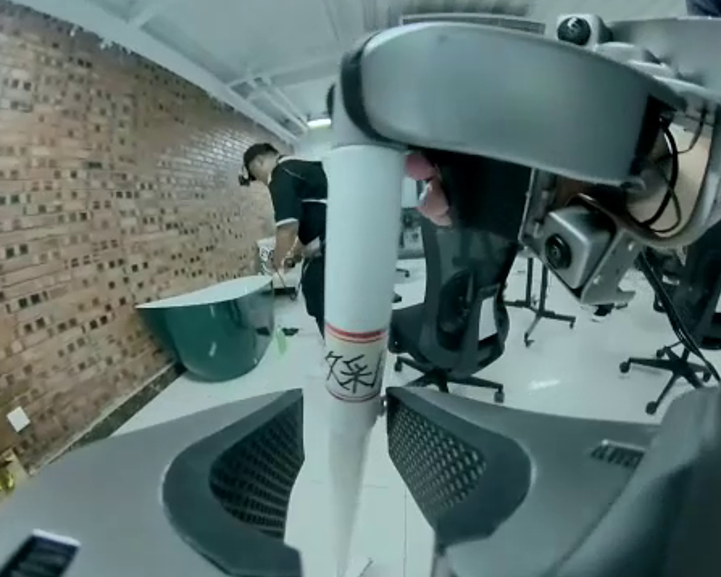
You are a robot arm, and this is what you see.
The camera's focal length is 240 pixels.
Q: Which one is closer up, the surface at (255, 199) or the surface at (283, 126)?
a: the surface at (255, 199)
b: the surface at (283, 126)
A: a
Q: Is the surface at (147, 423) nearer to the point the photo was taken from than the surface at (289, 350)?
a: No
b: Yes
A: b
Q: Estimate depth: the surface at (397, 361).
a: 3.04m
b: 1.57m
A: b
Q: please estimate depth for the surface at (247, 73)
a: 0.73m
b: 1.19m
c: 1.97m
d: 0.44m
A: c
Q: Need depth of the surface at (187, 278) from the camera.
a: 1.73m
b: 0.81m
A: a
